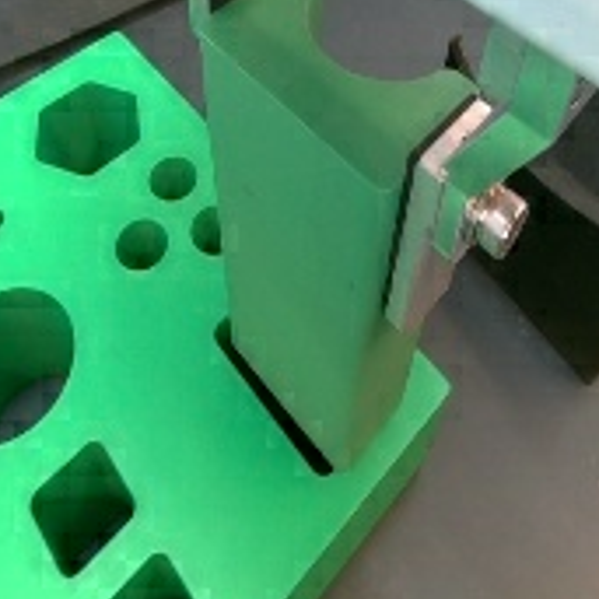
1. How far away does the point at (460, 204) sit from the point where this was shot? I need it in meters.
Approx. 0.10 meters
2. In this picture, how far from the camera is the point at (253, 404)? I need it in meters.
Approx. 0.20 meters
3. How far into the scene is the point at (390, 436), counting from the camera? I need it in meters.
Approx. 0.19 meters
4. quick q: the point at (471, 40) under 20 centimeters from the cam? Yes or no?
No
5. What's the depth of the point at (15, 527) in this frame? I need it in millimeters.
Approx. 173 millimeters
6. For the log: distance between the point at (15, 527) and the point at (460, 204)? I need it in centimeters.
Approx. 16 centimeters
